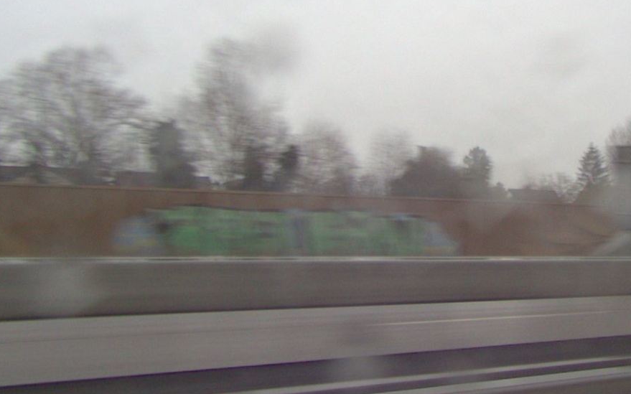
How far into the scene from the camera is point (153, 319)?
2.47 metres

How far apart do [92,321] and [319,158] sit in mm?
64835

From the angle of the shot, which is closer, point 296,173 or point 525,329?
point 525,329

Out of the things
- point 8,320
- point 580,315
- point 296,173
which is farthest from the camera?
point 296,173

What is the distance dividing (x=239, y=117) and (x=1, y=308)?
6007 cm

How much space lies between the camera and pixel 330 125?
66.2 metres

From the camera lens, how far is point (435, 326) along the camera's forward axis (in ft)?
9.66

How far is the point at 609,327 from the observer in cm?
386

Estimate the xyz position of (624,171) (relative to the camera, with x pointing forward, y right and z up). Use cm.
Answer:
(2651, 1210, 97)

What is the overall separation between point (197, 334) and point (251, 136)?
5729cm

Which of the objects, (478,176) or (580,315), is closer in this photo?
(580,315)

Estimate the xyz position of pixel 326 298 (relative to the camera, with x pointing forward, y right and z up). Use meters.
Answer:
(2.76, 0.05, -0.38)

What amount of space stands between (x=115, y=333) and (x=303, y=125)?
63.3 m

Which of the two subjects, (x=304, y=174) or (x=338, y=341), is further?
(x=304, y=174)

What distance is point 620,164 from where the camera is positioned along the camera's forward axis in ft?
88.1

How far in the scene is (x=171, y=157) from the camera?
2387 inches

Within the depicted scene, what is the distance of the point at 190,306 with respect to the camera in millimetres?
2544

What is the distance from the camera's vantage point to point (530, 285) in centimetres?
321

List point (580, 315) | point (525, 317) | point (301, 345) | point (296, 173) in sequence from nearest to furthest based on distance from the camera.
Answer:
point (301, 345) → point (525, 317) → point (580, 315) → point (296, 173)

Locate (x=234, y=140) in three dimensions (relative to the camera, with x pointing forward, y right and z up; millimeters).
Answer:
(61831, -6734, 4612)

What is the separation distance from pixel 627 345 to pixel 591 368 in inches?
33.1

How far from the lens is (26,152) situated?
6147 cm

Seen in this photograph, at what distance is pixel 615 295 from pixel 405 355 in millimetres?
1125
